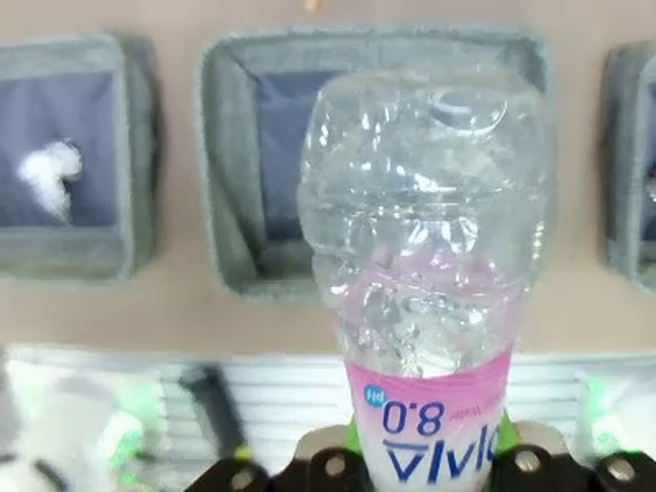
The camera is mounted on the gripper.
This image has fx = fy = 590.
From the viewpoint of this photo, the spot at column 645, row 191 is 0.53 m away.
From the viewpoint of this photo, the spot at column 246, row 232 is 0.55 m away.
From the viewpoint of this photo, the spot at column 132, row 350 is 0.62 m away.
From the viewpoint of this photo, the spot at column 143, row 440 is 0.80 m away.
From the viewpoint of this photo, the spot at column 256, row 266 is 0.56 m away.
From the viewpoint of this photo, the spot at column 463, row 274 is 0.09 m away.
